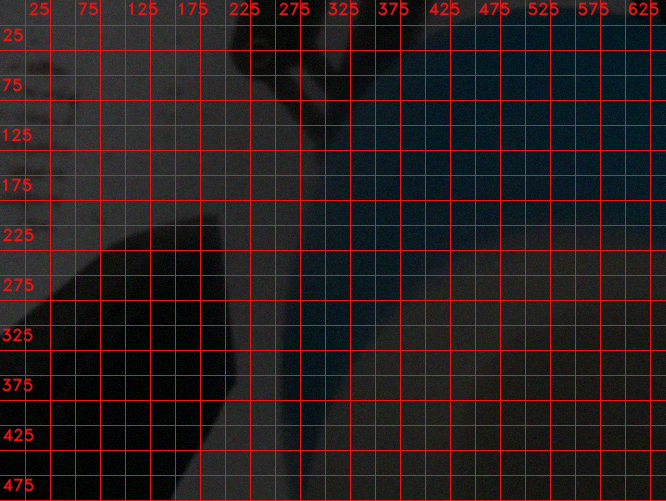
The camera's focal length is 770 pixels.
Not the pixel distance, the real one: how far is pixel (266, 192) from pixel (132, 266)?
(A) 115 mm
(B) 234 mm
(B)
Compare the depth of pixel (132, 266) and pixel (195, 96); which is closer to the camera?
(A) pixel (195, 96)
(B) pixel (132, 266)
(B)
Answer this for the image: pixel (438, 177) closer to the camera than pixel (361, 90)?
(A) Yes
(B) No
(A)
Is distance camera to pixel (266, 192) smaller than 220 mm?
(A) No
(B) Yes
(A)
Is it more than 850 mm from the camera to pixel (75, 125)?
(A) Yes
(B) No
(B)
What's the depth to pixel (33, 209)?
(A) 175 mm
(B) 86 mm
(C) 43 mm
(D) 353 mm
(D)
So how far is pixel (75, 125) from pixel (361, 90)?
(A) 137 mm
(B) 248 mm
(B)
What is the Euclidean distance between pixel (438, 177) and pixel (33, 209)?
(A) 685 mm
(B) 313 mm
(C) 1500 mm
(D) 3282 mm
(B)
